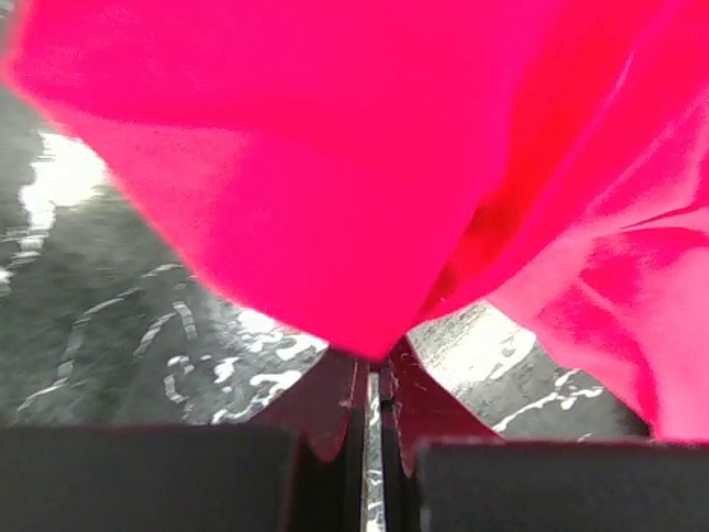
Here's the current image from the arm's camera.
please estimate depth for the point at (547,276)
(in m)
0.201
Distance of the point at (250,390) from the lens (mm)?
245
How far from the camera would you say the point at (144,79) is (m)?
0.169
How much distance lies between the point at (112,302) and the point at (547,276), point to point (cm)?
15.8
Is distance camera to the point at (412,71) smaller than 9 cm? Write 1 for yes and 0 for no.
0
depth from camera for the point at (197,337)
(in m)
0.232
